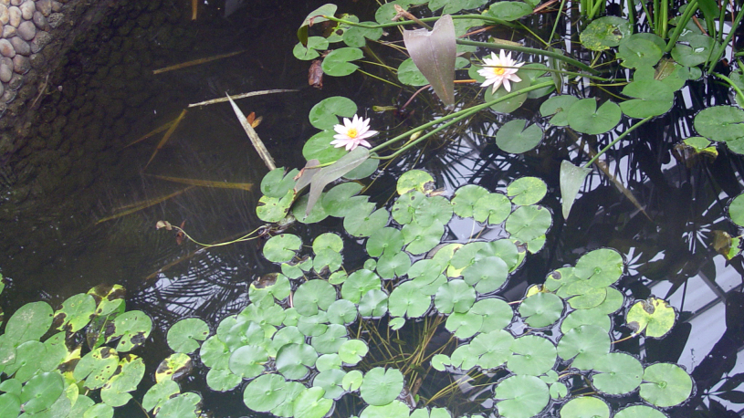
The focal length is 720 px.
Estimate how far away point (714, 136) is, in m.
1.71
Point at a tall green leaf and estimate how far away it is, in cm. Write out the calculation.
Position in the image: (435, 56)
Opposite edges: (428, 29), (447, 105)
Size in the image = √((447 − 428)² + (105 − 29)²) = 78 px
Real size ≈ 15.2 cm
Distance from the camera = focal length × real size / size in the image = 720 × 15.2 / 78 = 140.3 cm
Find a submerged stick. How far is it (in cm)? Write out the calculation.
Position in the image: (239, 97)
Opposite edges: (186, 105), (298, 90)
Size in the image = √((298 − 186)² + (105 − 90)²) = 113 px
Real size ≈ 33.5 cm
Distance from the camera = focal length × real size / size in the image = 720 × 33.5 / 113 = 213.5 cm
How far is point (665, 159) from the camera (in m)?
1.75
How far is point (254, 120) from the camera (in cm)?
204.8
